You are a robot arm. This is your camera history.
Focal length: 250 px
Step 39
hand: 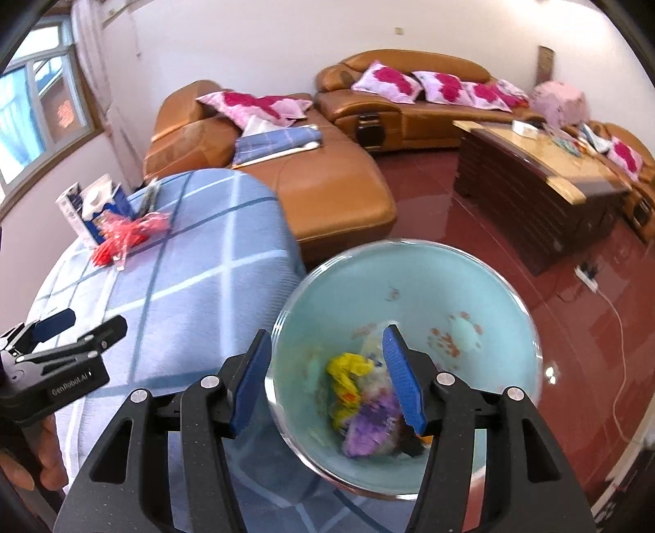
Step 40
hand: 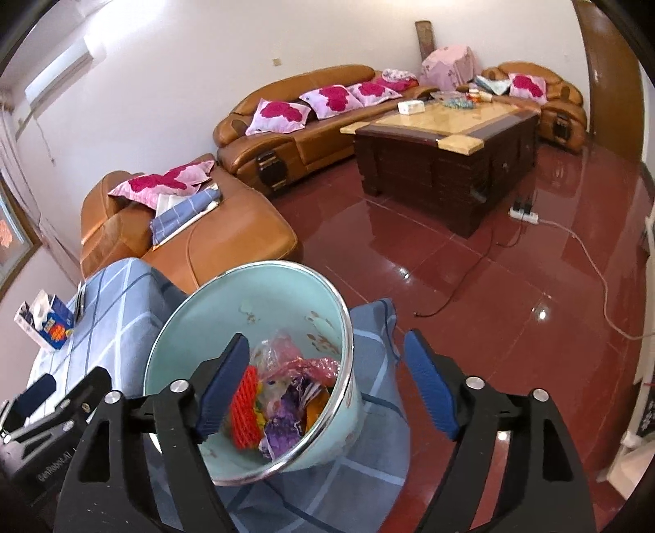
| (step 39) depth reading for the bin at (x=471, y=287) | 22.5 cm |
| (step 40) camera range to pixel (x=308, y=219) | 150.1 cm |
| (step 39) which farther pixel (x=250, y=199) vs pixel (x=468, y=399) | Pixel (x=250, y=199) |
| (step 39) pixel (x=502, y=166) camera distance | 87.6 cm |
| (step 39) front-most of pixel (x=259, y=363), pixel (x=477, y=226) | Pixel (x=259, y=363) |
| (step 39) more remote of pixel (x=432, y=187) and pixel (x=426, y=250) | Pixel (x=432, y=187) |
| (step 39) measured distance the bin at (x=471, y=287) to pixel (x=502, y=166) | 105.5 cm |
